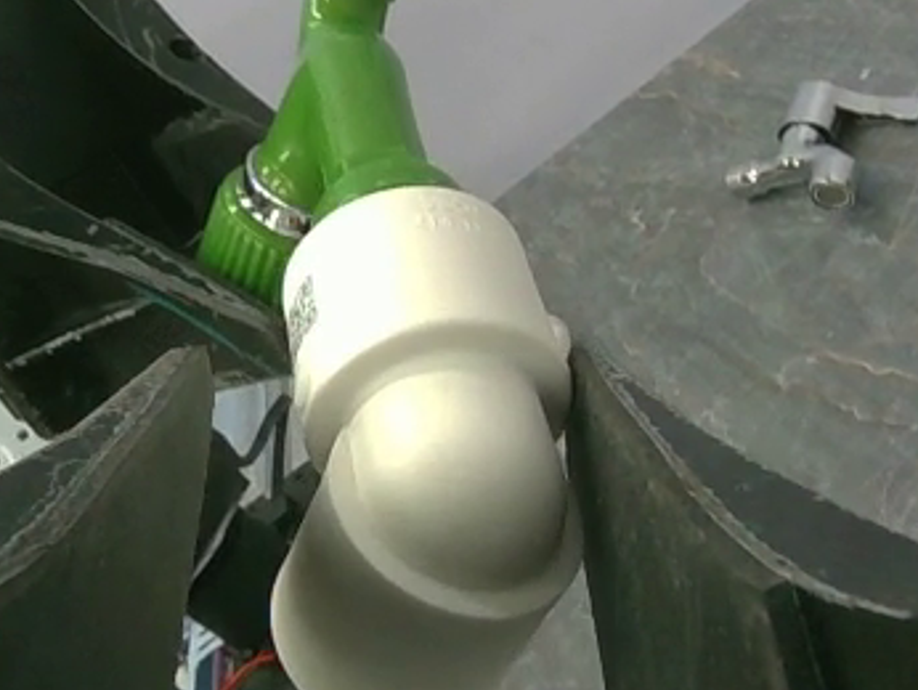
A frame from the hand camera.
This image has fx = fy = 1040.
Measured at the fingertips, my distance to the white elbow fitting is 32 mm.
